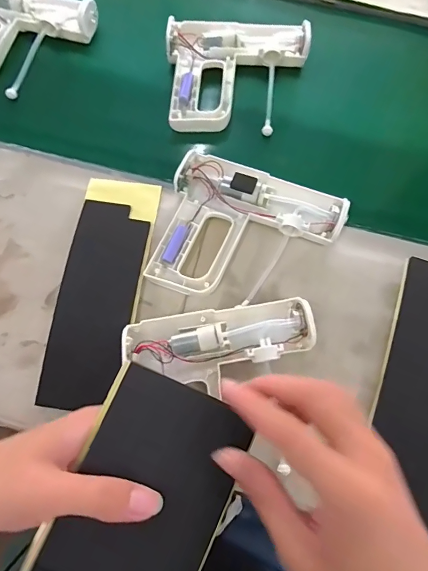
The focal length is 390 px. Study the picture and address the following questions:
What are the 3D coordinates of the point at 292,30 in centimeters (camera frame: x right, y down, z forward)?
(12.1, -39.4, 60.1)

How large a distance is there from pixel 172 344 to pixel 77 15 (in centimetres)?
51.4

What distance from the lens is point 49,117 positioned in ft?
2.022

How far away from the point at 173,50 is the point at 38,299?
410mm

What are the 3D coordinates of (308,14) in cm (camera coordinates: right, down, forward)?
(16.0, -45.9, 66.0)

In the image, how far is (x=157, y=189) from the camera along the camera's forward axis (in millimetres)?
529

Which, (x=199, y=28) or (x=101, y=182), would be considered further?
(x=199, y=28)

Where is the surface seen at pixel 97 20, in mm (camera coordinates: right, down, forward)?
(-187, -424, 623)

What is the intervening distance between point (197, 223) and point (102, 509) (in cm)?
35.2

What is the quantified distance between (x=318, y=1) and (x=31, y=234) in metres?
0.616

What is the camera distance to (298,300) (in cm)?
45.2

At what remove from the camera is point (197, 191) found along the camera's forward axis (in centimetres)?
52.4

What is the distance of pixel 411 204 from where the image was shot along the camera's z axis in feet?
2.070

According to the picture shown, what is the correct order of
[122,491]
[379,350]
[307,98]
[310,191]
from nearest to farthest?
[122,491], [379,350], [310,191], [307,98]

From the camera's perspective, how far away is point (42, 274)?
490mm

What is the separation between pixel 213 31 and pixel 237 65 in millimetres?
71

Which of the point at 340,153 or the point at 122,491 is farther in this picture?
the point at 340,153

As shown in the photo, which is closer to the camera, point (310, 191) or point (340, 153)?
point (310, 191)

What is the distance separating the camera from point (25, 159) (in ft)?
1.775

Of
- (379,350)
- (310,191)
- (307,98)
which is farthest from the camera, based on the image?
(307,98)

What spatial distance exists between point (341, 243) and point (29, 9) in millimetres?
601

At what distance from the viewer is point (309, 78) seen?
63.2 centimetres

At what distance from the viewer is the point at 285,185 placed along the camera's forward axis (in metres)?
0.511
